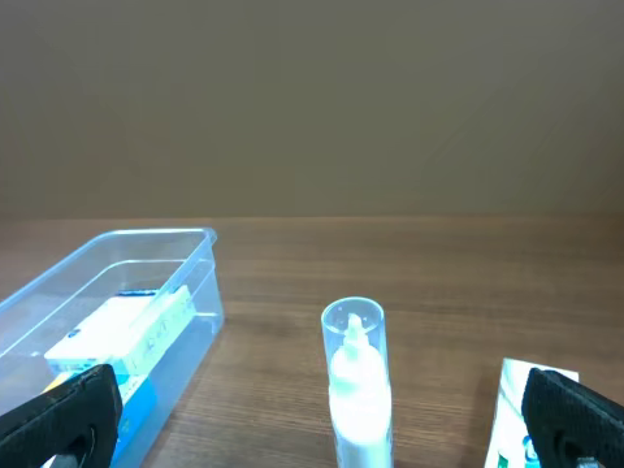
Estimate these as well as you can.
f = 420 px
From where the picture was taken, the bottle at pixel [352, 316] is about 0.193 meters away.
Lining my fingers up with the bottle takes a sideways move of 0.009 meters right.
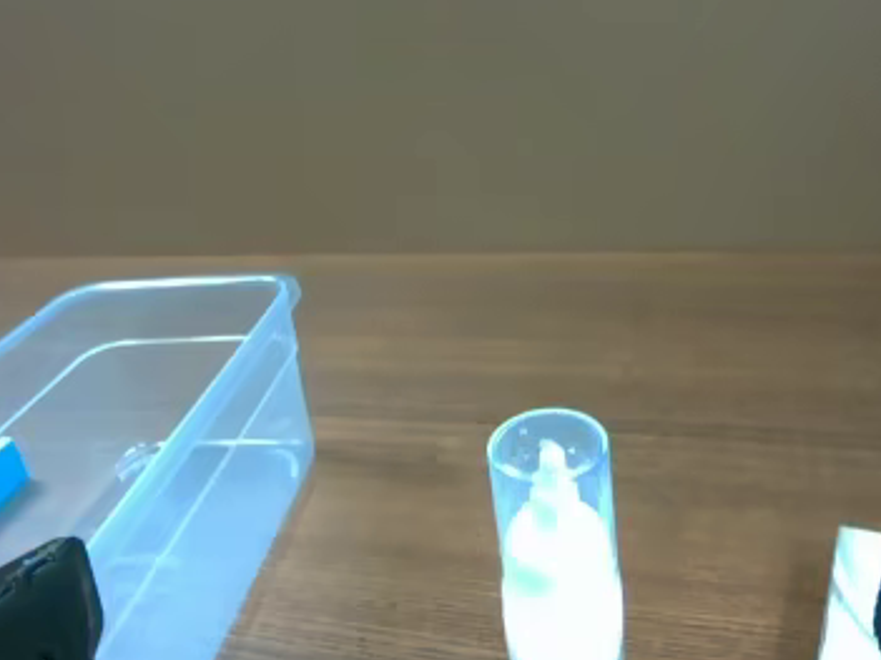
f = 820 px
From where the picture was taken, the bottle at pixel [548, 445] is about 0.194 meters away.
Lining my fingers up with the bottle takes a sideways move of 0.009 meters right.
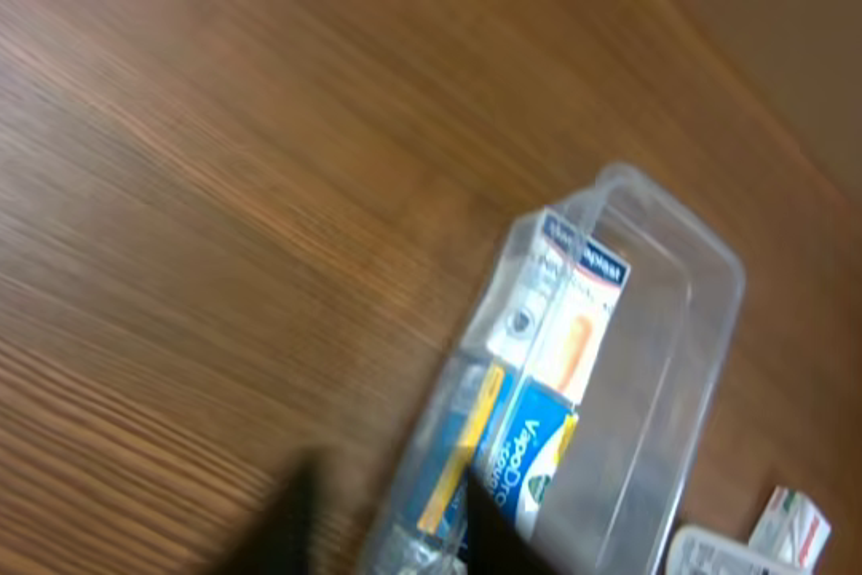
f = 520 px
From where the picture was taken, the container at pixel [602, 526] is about 0.400 meters away.
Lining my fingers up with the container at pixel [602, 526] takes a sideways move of 0.164 meters right.
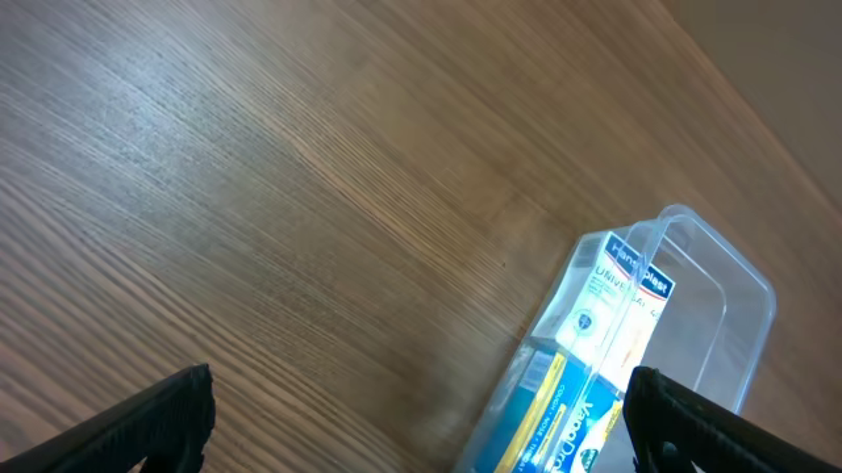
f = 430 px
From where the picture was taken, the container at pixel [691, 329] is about 0.414 meters away.
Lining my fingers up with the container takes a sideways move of 0.263 meters right.
